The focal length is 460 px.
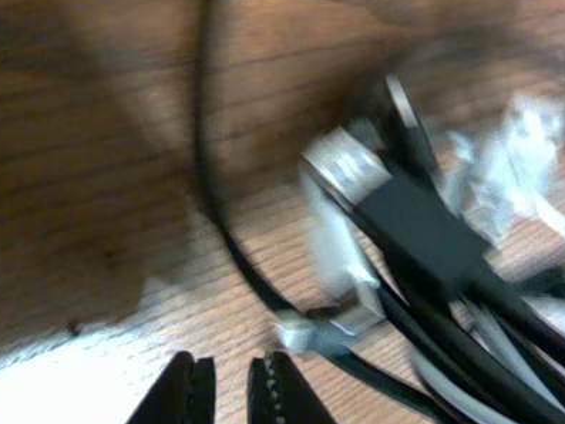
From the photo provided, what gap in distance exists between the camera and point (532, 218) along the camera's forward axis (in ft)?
0.74

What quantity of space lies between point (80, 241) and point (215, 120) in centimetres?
3.8

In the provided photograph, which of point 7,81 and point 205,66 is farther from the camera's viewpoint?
point 205,66

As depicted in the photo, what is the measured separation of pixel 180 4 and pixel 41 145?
0.04 m

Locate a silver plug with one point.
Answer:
[346, 172]

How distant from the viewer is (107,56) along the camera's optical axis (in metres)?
0.08

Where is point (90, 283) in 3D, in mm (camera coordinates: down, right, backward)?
(15, -40, -92)

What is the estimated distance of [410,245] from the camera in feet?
0.35

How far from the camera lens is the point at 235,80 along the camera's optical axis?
0.332 ft

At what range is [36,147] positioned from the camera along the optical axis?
0.256ft

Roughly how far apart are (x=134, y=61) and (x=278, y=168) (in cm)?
4.5

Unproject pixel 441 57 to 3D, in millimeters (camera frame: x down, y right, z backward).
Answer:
(-47, 48, -146)

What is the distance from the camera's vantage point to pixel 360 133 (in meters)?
0.13

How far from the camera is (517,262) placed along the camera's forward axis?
0.23 m

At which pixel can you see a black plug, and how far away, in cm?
(421, 229), 10.9 cm

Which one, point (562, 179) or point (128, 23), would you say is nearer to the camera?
point (128, 23)

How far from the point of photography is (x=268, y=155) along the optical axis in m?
0.11

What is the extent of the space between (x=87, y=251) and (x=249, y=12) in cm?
6.1

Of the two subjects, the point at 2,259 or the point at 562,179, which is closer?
the point at 2,259
